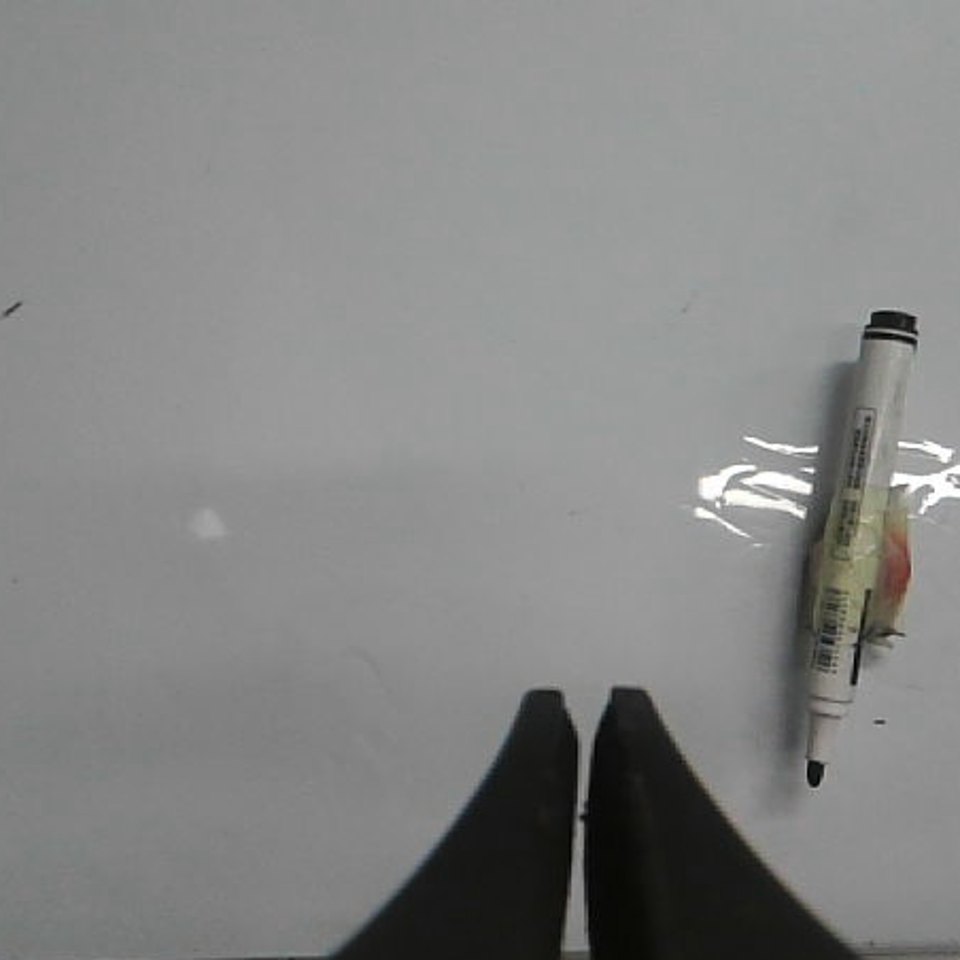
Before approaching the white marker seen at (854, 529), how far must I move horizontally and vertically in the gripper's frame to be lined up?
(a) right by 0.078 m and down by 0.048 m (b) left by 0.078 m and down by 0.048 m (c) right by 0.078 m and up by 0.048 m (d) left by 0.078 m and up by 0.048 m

(a) right by 0.078 m and down by 0.048 m

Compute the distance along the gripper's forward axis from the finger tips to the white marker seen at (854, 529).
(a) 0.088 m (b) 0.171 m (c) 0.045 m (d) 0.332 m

(b) 0.171 m

